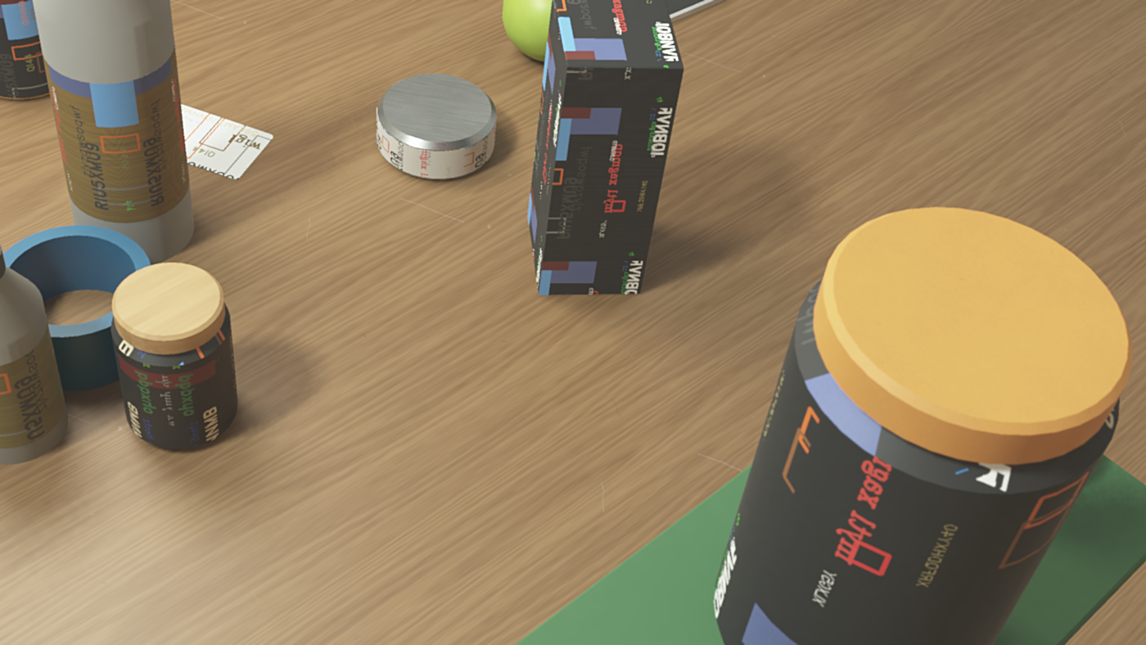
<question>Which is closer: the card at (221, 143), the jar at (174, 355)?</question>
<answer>jar</answer>
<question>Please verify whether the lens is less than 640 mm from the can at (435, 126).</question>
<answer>no</answer>
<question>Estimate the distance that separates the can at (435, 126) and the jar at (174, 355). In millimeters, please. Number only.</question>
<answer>304</answer>
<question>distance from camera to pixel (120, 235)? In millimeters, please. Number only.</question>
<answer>928</answer>
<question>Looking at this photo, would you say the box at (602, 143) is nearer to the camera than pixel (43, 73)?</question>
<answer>yes</answer>
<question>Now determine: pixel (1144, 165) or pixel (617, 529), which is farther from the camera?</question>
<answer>pixel (1144, 165)</answer>
